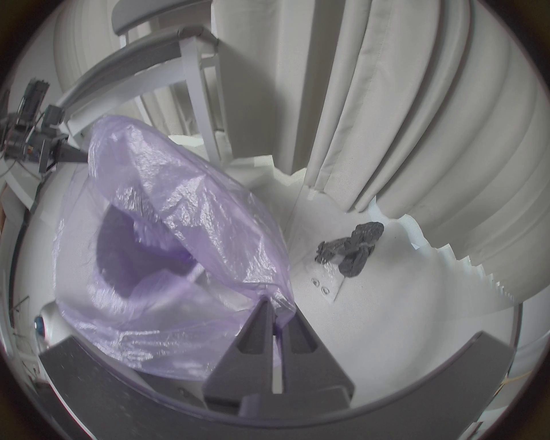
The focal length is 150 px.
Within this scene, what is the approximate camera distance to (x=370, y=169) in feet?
0.98

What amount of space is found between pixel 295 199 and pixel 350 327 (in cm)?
41.2

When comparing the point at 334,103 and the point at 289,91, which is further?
the point at 289,91

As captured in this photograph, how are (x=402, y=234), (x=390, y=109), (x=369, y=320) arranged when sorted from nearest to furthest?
(x=390, y=109)
(x=369, y=320)
(x=402, y=234)

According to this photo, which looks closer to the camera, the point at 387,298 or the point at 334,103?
the point at 334,103

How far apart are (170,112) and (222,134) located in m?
0.29

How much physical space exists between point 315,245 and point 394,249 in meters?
0.29

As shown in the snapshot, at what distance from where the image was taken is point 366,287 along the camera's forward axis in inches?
14.04

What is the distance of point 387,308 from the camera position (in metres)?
0.32

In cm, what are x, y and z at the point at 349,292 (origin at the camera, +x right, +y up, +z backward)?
(19.9, -19.2, -34.9)

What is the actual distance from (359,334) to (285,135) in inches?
23.02

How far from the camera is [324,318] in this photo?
31.7 centimetres

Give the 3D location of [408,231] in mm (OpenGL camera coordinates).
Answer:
(516, -41, -456)

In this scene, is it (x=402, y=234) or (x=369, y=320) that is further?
(x=402, y=234)

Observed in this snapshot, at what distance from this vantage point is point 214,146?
0.950ft

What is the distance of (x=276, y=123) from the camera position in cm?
40.4

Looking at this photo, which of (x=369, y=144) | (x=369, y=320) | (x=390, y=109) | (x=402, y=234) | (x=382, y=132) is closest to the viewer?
(x=390, y=109)

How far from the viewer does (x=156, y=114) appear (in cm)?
51.8

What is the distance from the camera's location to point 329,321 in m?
0.31

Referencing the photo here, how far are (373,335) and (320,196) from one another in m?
0.46

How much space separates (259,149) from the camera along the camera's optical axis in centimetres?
52.5

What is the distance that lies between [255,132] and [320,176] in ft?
0.88

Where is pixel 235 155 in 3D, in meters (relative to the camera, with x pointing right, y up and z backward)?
(-0.153, 0.249, -0.533)
